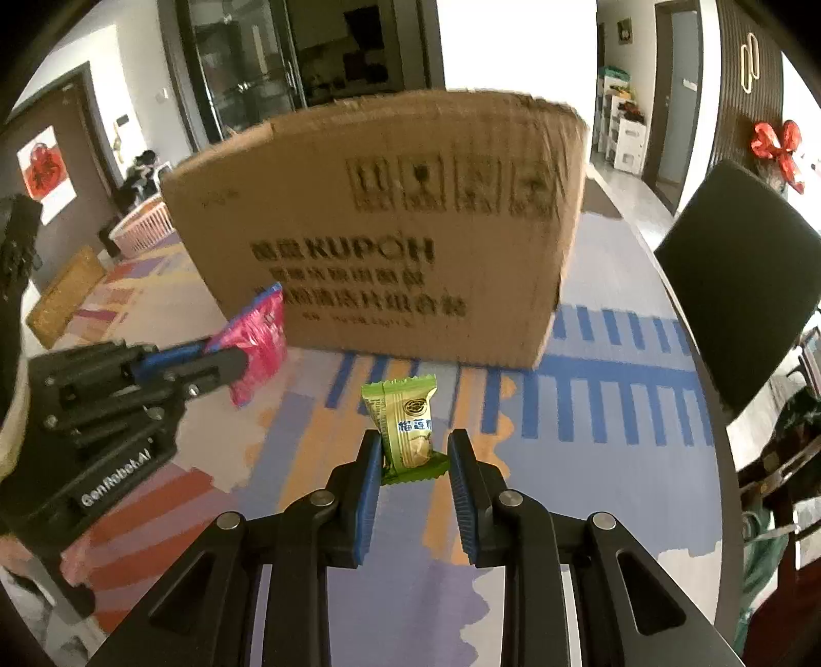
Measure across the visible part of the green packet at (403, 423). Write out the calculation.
Physical size ≈ 4.0 cm
Opposite edges: (397, 379), (412, 480)
Apparent size = √((412 - 397)² + (480 - 379)²) = 102 px
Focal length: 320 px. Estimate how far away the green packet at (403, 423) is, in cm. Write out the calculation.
Distance = focal length · physical size / apparent size = 320 · 4.0 / 102 = 12.5 cm
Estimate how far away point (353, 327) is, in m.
0.19
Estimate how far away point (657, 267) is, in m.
0.25
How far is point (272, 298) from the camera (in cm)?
15.8
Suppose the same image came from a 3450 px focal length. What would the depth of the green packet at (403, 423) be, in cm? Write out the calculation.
Distance = focal length · physical size / apparent size = 3450 · 4.0 / 102 = 135.3 cm
